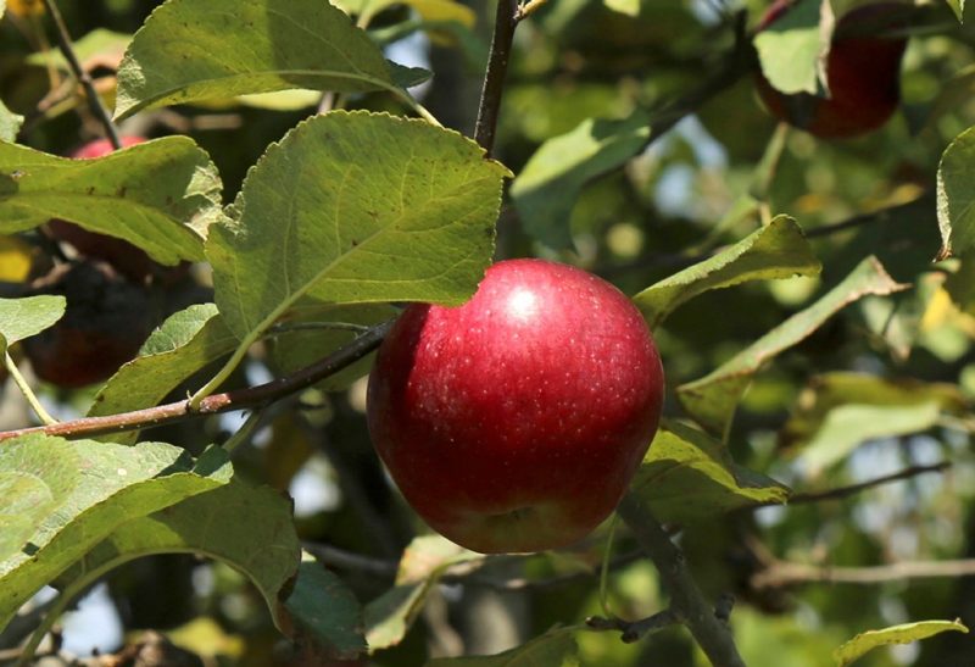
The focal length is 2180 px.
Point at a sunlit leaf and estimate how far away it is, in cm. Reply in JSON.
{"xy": [778, 340], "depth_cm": 68.4}
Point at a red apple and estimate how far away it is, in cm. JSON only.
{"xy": [517, 406], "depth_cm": 51.7}
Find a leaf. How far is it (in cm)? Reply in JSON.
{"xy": [357, 220], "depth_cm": 52.0}
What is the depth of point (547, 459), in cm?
52.1
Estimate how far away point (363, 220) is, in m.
0.520
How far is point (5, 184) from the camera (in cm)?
56.7
